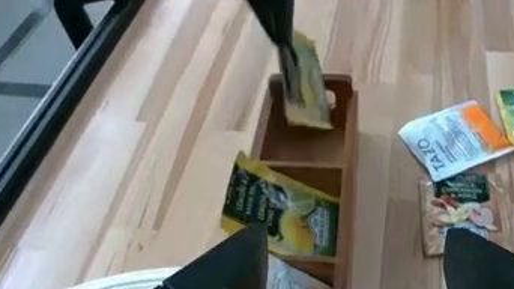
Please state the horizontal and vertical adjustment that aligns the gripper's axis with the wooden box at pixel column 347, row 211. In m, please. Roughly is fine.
right 0.01 / down 0.09
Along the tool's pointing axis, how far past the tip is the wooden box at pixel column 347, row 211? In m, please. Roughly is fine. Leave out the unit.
0.22
